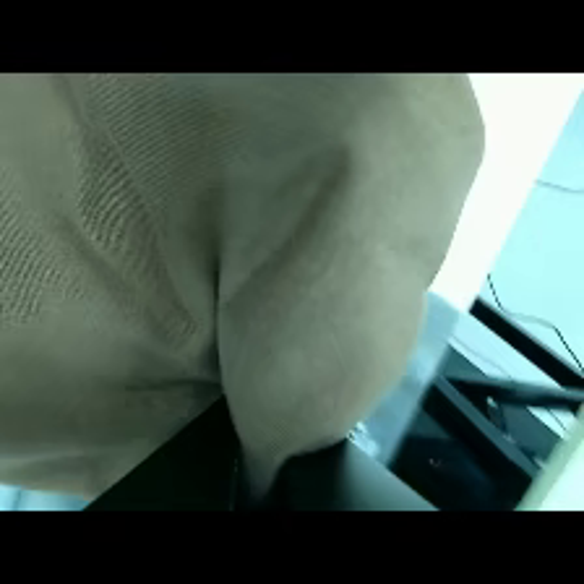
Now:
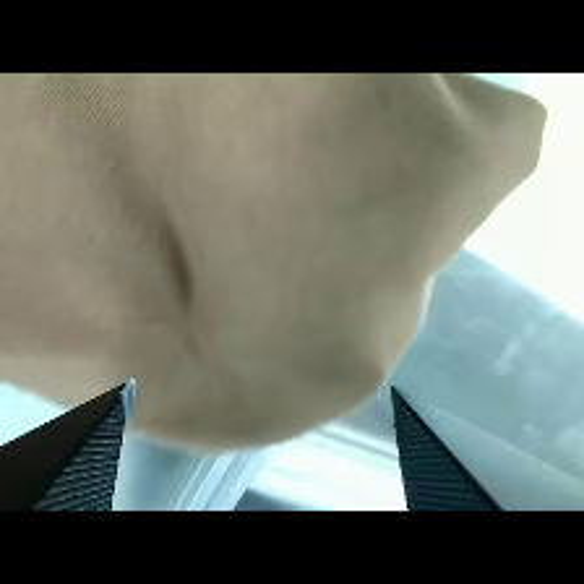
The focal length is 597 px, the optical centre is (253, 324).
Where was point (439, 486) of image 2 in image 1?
on the gripper
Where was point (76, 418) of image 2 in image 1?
on the gripper
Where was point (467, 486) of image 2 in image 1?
on the gripper
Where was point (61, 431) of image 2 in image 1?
on the gripper
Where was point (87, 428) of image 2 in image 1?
on the gripper
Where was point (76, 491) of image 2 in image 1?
on the gripper
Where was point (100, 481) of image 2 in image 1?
on the gripper
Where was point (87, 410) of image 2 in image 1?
on the gripper
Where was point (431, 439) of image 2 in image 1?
on the gripper
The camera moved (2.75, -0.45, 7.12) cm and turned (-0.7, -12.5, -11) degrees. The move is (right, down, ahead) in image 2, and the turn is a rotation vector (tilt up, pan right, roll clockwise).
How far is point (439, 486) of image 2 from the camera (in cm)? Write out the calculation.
In image 1: it moves with the camera, so can't triangulate
Depth ≈ 13.4 cm
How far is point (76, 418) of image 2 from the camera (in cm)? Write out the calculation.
In image 1: it moves with the camera, so can't triangulate
Depth ≈ 13.8 cm
